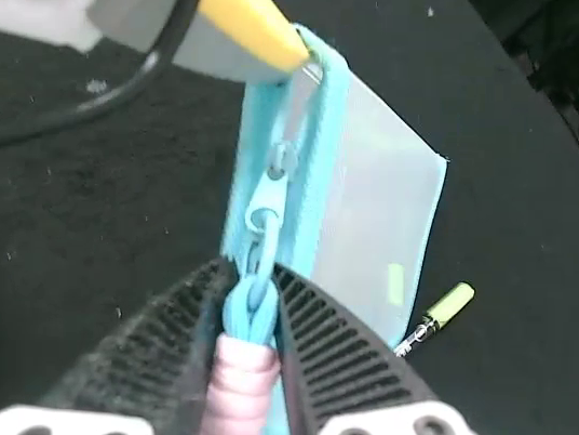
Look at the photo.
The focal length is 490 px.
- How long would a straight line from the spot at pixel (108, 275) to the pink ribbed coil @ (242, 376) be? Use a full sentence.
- The real-world distance between the spot at pixel (108, 275) and the pink ribbed coil @ (242, 376) is approximately 18.0 cm.
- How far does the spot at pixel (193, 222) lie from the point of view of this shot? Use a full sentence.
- The spot at pixel (193, 222) is at a depth of 29.2 cm.
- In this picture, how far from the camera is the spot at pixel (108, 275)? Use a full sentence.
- The range from the camera to the spot at pixel (108, 275) is 27.0 cm.
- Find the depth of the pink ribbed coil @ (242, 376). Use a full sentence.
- The pink ribbed coil @ (242, 376) is at a depth of 11.4 cm.
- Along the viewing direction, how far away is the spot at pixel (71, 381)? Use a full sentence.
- The camera sees the spot at pixel (71, 381) at a depth of 8.7 cm.
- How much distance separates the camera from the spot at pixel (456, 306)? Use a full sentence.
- The spot at pixel (456, 306) appears at a camera distance of 32.6 cm.
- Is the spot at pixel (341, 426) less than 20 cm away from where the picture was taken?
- Yes.
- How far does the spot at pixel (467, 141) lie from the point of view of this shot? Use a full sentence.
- Looking through the camera, the spot at pixel (467, 141) is about 37.6 cm away.
